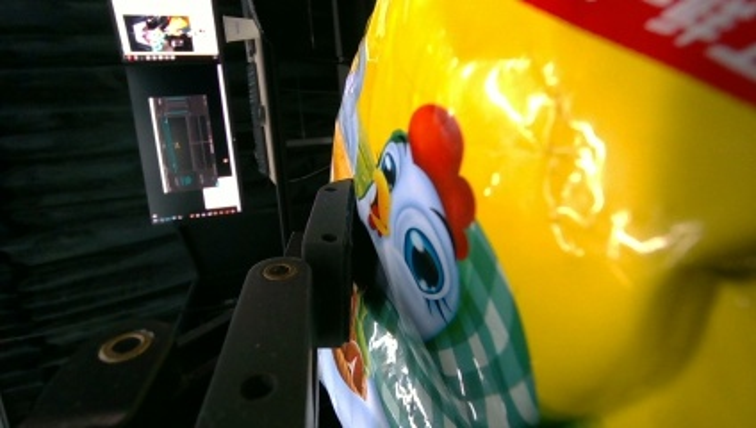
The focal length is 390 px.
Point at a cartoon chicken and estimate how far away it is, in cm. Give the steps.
Position in the image: (416, 205)
Edge pixels: (401, 130), (440, 331)
Span in pixels = √((440 − 401)² + (331 − 130)²) = 205 px
True span ≈ 4.0 cm
Distance = focal length × true span ÷ span in pixels = 390 × 4.0 ÷ 205 = 7.6 cm
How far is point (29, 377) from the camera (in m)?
2.031
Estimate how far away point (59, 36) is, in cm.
184.0
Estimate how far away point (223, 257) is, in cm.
176.7
